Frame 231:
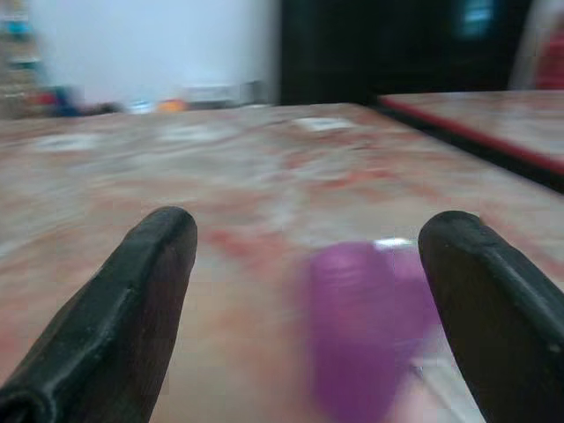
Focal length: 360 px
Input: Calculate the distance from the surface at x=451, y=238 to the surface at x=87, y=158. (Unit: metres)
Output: 0.60
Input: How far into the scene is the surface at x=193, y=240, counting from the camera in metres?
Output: 0.10
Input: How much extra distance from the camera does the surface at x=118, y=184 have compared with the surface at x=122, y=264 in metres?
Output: 0.41
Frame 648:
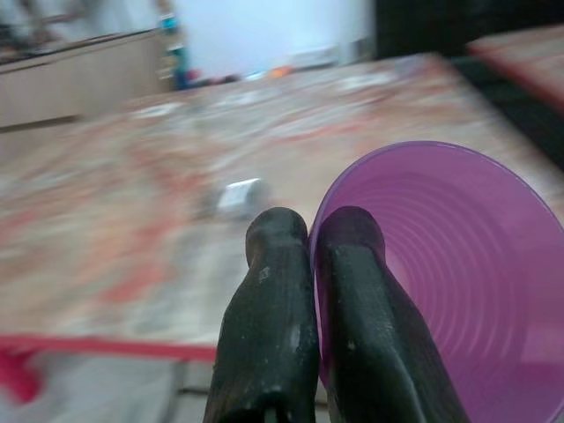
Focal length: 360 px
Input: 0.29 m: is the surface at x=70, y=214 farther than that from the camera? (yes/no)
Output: Yes
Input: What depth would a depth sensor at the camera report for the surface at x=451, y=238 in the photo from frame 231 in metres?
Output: 0.09
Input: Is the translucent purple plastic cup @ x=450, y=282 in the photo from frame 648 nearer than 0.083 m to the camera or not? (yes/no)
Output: No
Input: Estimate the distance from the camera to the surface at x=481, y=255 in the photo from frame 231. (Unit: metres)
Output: 0.07
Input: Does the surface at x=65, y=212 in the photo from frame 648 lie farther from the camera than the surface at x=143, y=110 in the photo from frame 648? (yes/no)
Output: No
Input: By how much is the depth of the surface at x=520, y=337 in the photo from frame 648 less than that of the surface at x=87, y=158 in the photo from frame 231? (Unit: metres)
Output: 0.47
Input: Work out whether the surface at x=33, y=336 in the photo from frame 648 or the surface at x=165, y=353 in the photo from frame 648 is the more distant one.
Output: surface at x=33, y=336 in the photo from frame 648
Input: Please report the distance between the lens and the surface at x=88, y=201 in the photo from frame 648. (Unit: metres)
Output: 0.48
